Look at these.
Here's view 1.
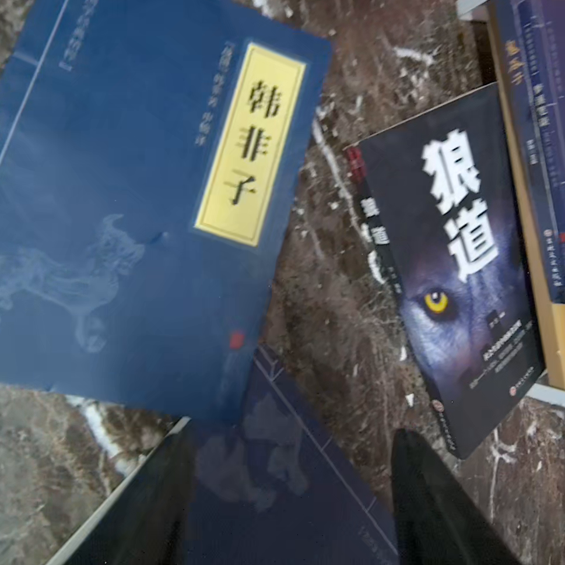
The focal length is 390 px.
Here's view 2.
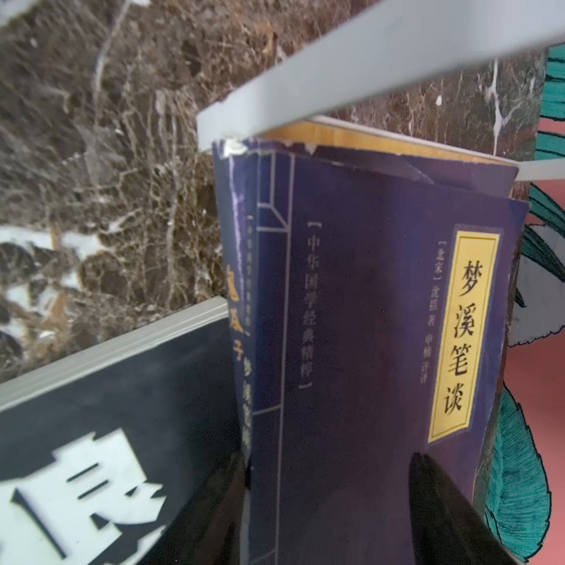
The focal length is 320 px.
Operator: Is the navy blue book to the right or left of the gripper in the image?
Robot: Right.
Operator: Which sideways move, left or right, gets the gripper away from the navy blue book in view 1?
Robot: Right.
